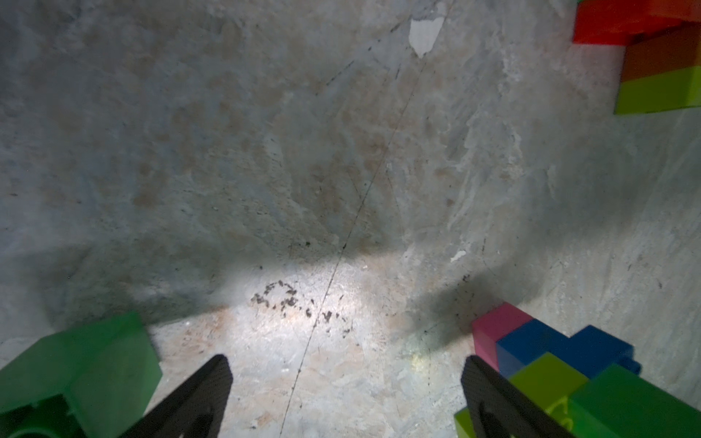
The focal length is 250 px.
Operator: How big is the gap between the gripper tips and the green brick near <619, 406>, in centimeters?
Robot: about 12.5 cm
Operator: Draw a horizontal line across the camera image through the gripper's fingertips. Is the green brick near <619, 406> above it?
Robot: no
